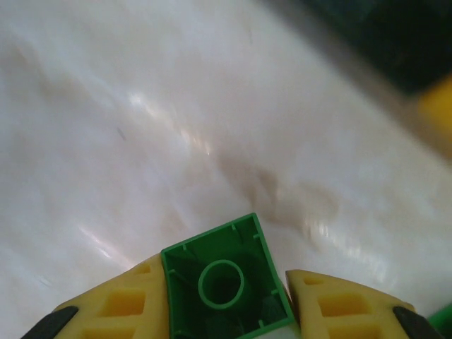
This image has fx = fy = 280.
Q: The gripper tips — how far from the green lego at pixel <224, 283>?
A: Estimated at 0.8 cm.
